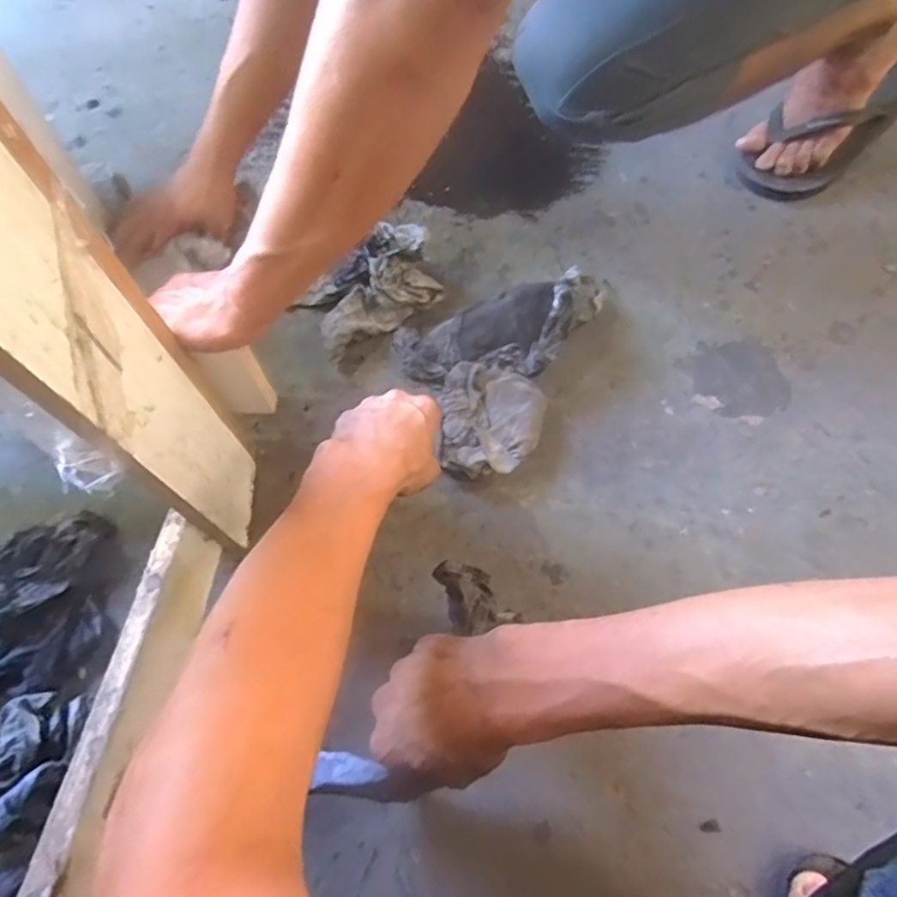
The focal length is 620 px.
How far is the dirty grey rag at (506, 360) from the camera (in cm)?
65.5
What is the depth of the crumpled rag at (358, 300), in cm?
69.6
